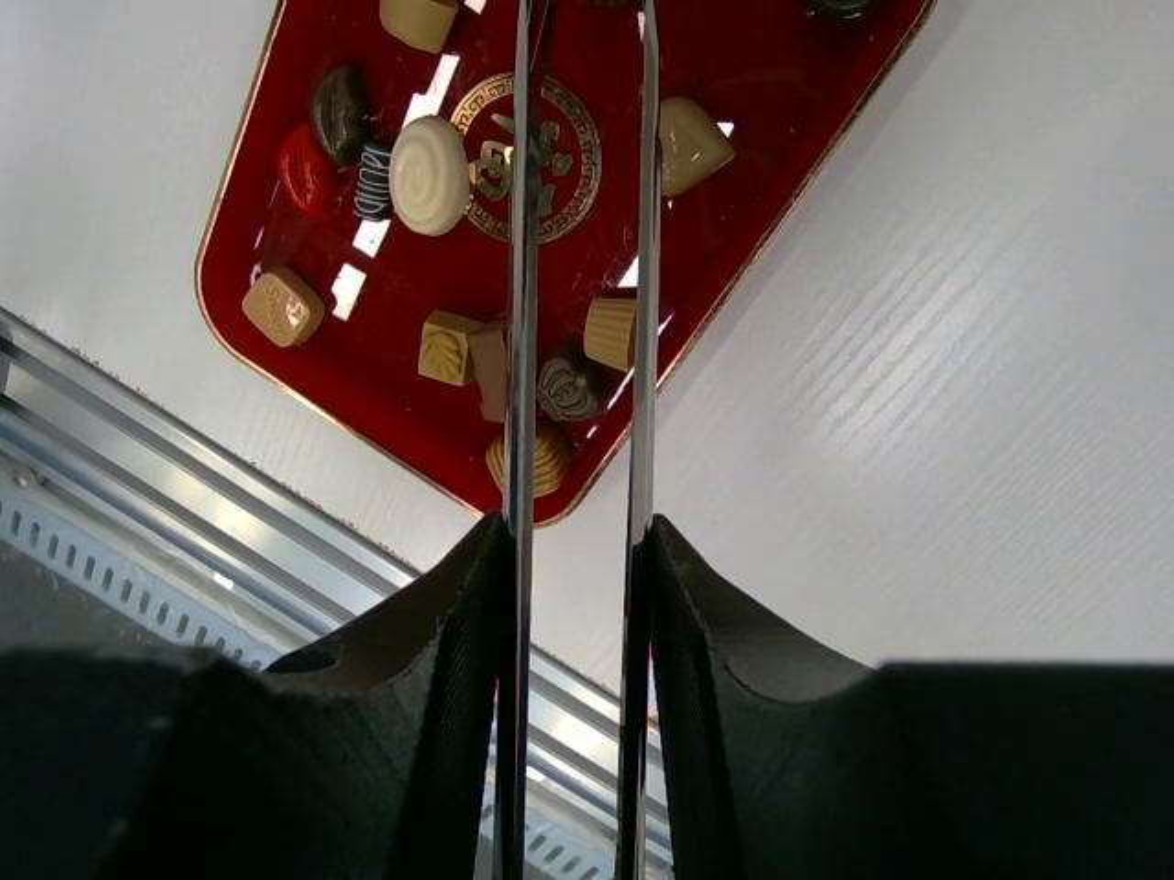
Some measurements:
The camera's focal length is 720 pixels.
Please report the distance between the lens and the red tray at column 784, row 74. 21.3 cm.
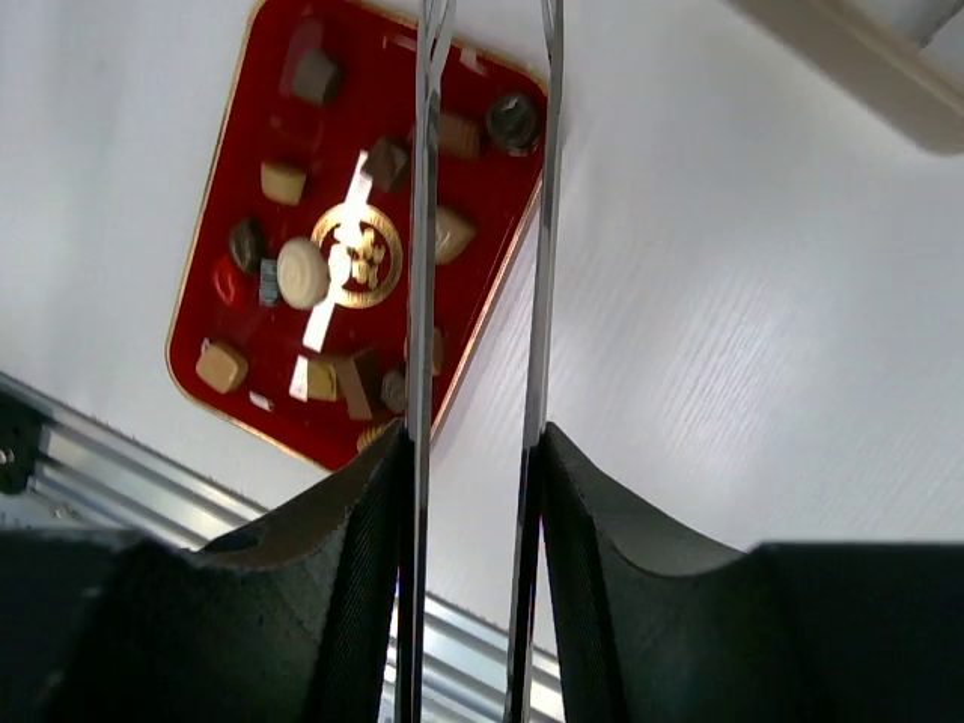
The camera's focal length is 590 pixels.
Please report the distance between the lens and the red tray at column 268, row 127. 31.6 cm.
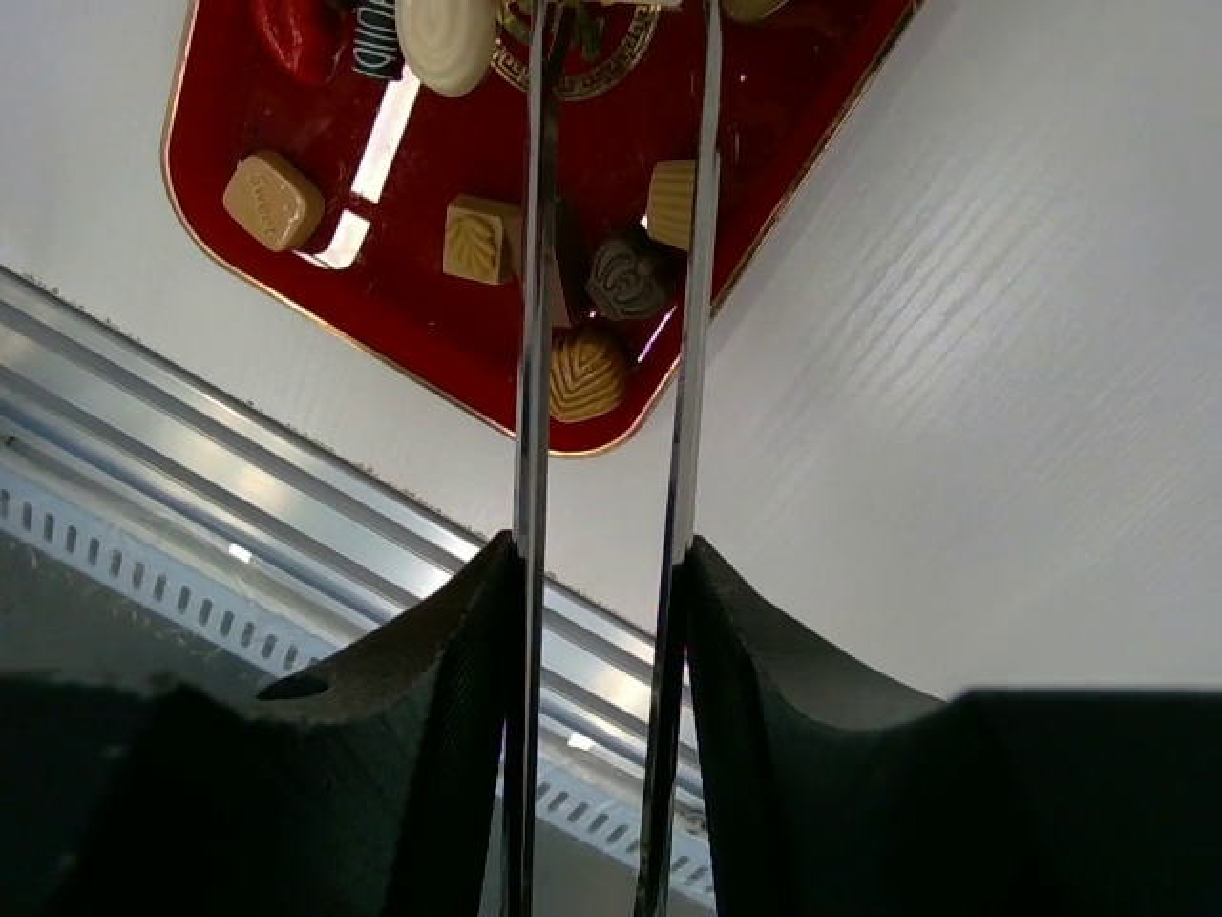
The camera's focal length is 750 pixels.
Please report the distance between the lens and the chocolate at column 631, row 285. 21.6 cm.
